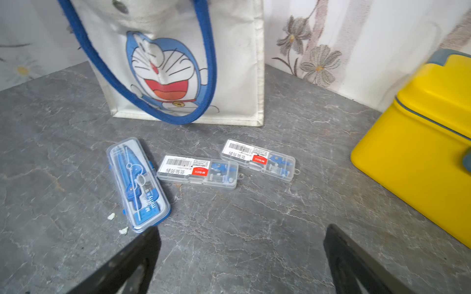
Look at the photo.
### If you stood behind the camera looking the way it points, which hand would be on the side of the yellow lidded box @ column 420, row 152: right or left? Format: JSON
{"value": "right"}

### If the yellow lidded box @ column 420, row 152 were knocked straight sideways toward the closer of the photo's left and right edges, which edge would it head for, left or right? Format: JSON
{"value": "right"}

